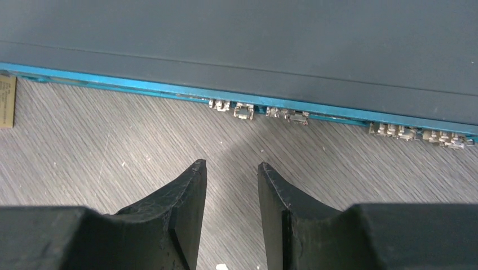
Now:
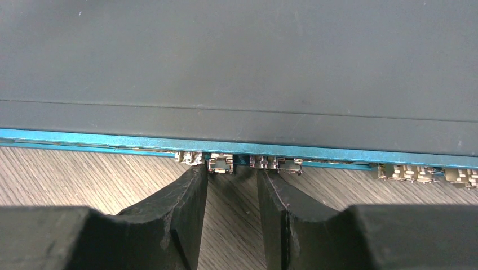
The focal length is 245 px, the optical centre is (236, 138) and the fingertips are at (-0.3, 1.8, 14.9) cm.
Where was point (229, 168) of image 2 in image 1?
[250, 115]
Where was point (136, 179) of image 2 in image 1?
[176, 119]
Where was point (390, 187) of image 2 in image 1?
[381, 141]
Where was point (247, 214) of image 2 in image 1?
[261, 152]
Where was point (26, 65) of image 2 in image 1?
[94, 22]
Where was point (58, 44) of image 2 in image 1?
[117, 5]
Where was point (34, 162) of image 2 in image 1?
[97, 99]
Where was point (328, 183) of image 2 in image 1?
[330, 134]
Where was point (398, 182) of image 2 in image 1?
[387, 138]
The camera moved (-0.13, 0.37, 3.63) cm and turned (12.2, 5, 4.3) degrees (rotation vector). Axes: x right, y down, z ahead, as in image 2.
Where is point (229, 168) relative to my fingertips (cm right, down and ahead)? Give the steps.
Match in image 1: (250, 115)
Lens distortion: small
Without the rotation = (250, 115) rotated by (-12.2, -5, -4.3) degrees = (229, 167)
Parallax in y = 167 - 168 = -1 px, too small to triangulate
Estimated depth ≈ 12.9 cm
Right of the camera = (x - centre x) × depth / focal length = (229 - 236) × 12.9 / 245 = -0.4 cm
Down from the camera = (y - centre y) × depth / focal length = (168 - 138) × 12.9 / 245 = 1.6 cm
From the fingertips = (right, down, depth) - fingertips = (-0.4, 1.6, 12.9) - (-0.3, 1.8, 14.9) = (-0.1, -0.2, -2.0) cm
Would closing now pinch that exact spot? maybe
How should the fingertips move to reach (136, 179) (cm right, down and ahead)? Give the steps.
Match in image 1: (176, 119)
Lens distortion: small
Without the rotation = (176, 119) rotated by (-12.2, -5, -4.3) degrees = (153, 177)
Parallax in x = 153 - 136 = 17 px
Pixels from centre = 153 - 236 = -83 px
Depth = (focal length × move right - pixels from centre × move ahead) / parallax = (245 × (-0.13) - (-83) × 3.63) / 17 = (-31.85 - (-301.29)) / 17 = 269.44 / 17 = 15.8 cm
Right of the camera = (x - centre x) × depth / focal length = (136 - 236) × 15.8 / 245 = -6.4 cm
Down from the camera = (y - centre y) × depth / focal length = (179 - 138) × 15.8 / 245 = 2.6 cm
From the fingertips = (right, down, depth) - fingertips = (-6.4, 2.6, 15.8) - (-0.3, 1.8, 14.9) = (-6.1, 0.8, 0.9) cm
Would closing now pinch that exact spot? no
